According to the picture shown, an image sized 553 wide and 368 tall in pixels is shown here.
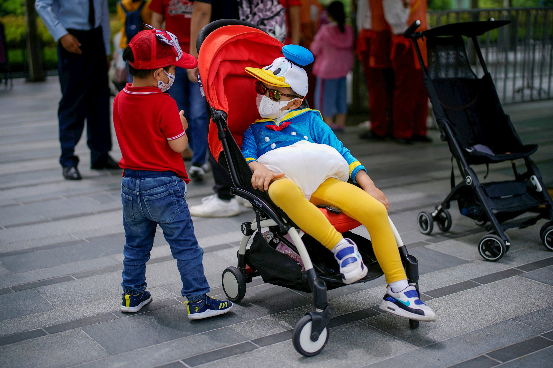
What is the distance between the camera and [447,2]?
2180 cm

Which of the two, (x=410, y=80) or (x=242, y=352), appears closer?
(x=242, y=352)

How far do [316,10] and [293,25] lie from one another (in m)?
3.58

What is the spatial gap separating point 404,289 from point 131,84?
169 cm

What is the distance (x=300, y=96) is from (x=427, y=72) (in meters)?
1.49

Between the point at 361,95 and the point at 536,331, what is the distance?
7.46 m

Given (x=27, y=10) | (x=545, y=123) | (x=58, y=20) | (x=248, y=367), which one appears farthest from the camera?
(x=27, y=10)

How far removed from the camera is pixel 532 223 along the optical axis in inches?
144

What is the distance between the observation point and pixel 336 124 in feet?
27.4

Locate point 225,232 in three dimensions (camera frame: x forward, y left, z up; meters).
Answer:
(4.10, 0.39, -0.38)

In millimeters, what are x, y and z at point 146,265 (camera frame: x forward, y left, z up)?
(3463, 844, -534)

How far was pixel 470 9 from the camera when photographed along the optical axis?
8.85 m

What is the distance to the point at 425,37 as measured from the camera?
15.7 feet

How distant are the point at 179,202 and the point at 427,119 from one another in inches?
268

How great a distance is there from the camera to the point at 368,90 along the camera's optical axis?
7660 millimetres

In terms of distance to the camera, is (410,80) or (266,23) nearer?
(266,23)

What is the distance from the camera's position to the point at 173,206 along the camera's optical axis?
2648 millimetres

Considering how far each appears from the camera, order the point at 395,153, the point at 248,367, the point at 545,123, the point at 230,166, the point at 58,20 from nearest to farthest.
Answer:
the point at 248,367 < the point at 230,166 < the point at 58,20 < the point at 395,153 < the point at 545,123

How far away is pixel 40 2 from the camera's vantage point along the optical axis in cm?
529

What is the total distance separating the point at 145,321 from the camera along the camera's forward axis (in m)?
2.75

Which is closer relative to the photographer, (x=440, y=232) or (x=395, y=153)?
(x=440, y=232)

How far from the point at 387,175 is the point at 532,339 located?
334 cm

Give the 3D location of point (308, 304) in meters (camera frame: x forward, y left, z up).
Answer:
(2.94, -0.18, -0.67)
